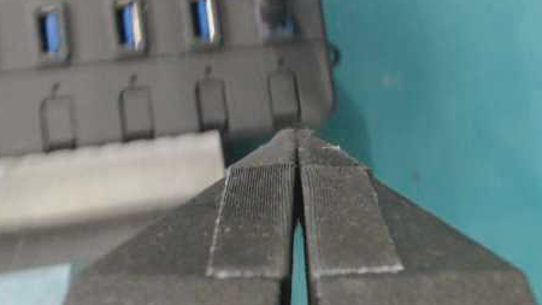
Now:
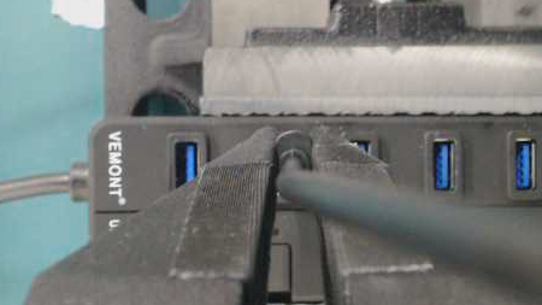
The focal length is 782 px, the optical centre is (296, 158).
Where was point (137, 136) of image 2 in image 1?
out of view
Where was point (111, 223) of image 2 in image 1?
out of view
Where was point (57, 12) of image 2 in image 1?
out of view
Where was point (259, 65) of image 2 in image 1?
out of view
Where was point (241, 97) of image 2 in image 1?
out of view
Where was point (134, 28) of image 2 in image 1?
out of view
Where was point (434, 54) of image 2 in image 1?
out of view
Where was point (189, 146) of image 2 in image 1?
out of view
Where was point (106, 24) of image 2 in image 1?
out of view
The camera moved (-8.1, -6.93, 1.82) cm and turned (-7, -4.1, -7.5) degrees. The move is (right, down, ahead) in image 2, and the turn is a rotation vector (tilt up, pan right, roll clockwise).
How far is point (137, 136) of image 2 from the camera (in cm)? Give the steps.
In image 1: out of view, so can't triangulate
Depth ≈ 18.5 cm
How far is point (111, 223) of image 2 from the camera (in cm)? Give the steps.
In image 1: out of view, so can't triangulate
Depth ≈ 18.6 cm
